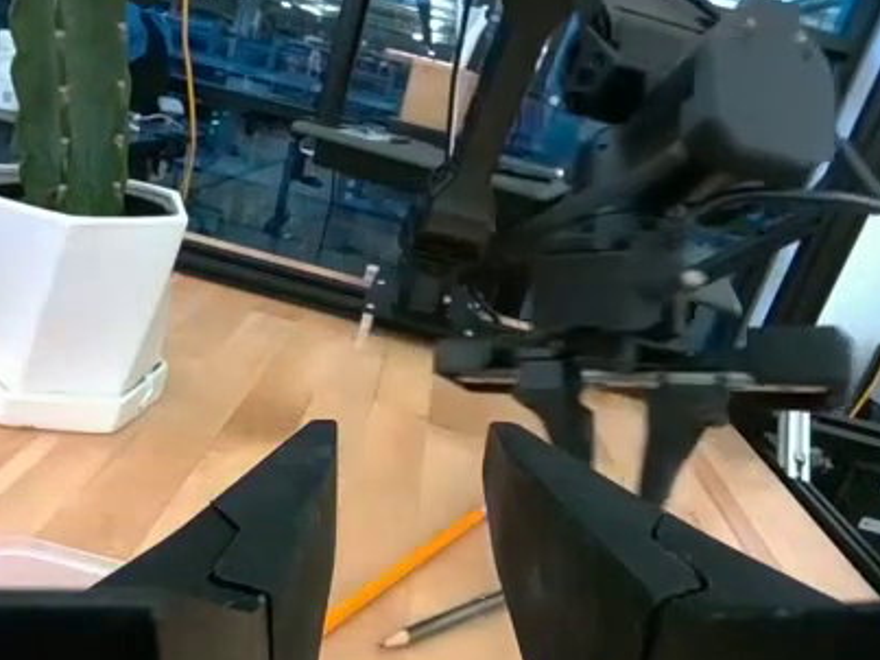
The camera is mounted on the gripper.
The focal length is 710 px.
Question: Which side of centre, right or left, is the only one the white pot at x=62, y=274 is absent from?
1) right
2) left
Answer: 1

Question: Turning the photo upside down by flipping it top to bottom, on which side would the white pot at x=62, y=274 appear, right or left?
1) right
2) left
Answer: 2

